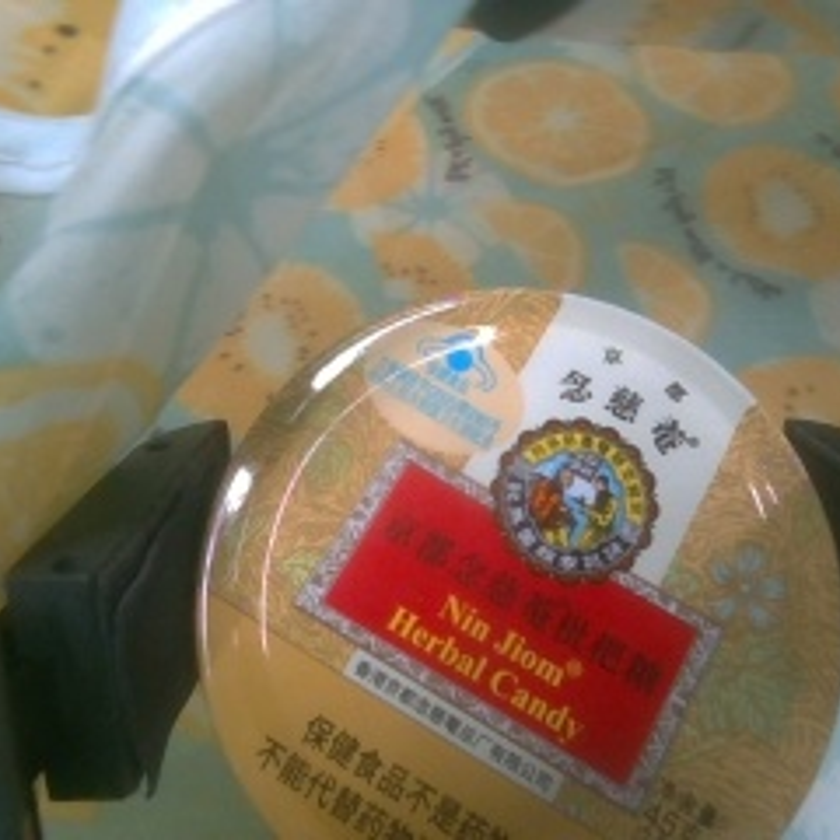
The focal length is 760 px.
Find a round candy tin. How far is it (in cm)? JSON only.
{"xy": [526, 589], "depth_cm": 7.2}
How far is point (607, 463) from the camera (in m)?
0.074
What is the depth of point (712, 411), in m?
0.076
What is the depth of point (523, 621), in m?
0.072
